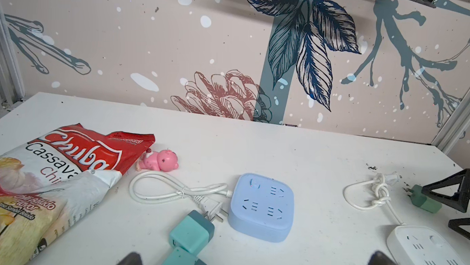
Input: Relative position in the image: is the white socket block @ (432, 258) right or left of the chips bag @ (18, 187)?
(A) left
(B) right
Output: (B)
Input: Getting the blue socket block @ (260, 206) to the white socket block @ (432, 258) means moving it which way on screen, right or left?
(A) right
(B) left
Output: (A)
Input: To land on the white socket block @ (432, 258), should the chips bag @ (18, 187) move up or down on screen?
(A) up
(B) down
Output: (B)
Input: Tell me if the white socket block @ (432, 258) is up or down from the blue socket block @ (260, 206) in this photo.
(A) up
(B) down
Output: (B)
